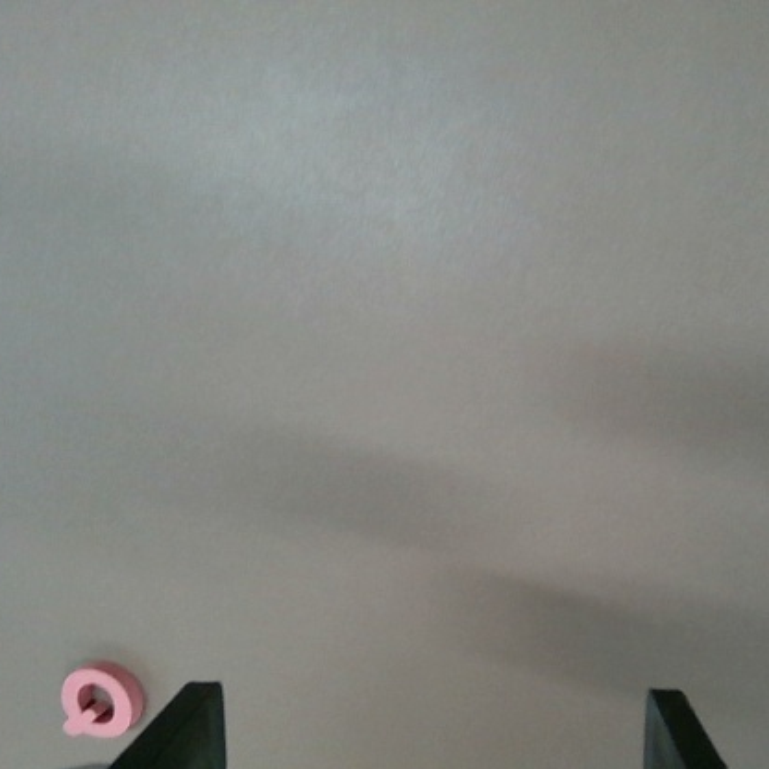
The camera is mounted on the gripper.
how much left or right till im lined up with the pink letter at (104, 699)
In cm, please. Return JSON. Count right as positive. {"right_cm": -15.1}
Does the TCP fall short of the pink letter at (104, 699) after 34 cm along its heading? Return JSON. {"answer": false}
